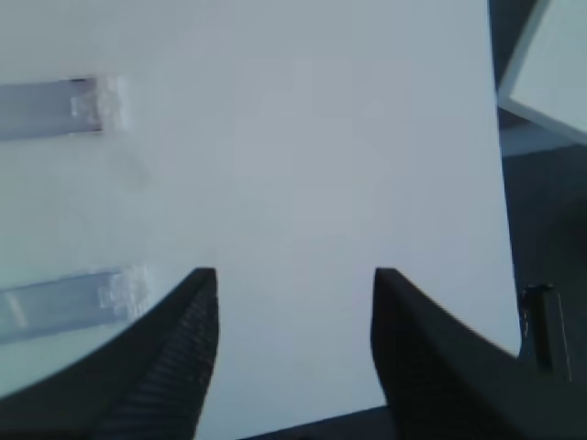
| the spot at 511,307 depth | 354 millimetres |
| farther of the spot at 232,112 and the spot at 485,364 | the spot at 232,112 |
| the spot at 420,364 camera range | 83 millimetres |
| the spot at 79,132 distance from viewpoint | 289 millimetres |
